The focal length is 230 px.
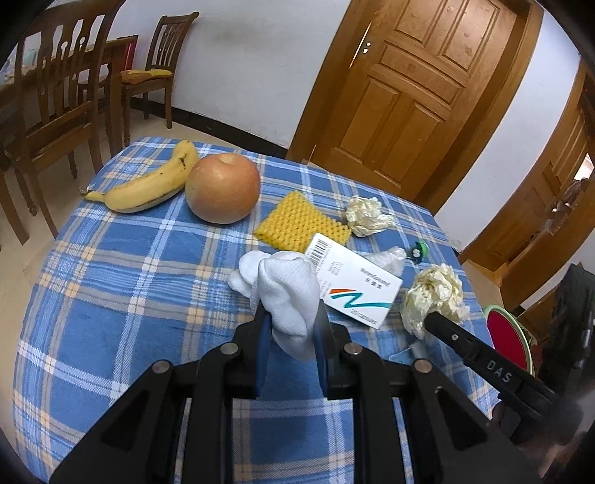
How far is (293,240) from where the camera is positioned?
217mm

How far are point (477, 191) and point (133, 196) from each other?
1495 mm

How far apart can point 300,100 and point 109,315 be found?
52.01 inches

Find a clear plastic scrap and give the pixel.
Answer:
(387, 259)

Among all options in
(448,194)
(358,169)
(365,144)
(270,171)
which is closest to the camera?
(270,171)

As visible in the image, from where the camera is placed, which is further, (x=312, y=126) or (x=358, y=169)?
(x=358, y=169)

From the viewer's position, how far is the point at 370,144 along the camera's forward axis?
1.35 meters

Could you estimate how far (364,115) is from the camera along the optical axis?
4.111 feet

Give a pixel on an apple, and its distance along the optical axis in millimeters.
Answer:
(223, 188), 176 millimeters

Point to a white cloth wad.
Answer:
[286, 294]

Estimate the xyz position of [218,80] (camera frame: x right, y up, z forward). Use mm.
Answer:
(-507, 1051, 1161)

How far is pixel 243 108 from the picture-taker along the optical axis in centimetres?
125.5

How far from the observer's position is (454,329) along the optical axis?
142 millimetres

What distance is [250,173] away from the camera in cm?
19.4

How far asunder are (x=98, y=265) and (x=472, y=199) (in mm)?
1545

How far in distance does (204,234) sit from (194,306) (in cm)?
7.2

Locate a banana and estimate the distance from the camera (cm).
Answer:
[148,182], 17.7 cm

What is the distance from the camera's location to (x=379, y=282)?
7.22 inches

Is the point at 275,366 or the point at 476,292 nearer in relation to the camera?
the point at 275,366

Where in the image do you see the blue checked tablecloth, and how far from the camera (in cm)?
(122, 320), 12.2 cm

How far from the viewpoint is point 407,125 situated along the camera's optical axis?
3.846 ft

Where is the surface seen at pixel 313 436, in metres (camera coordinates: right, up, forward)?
(0.011, -0.134, 0.116)
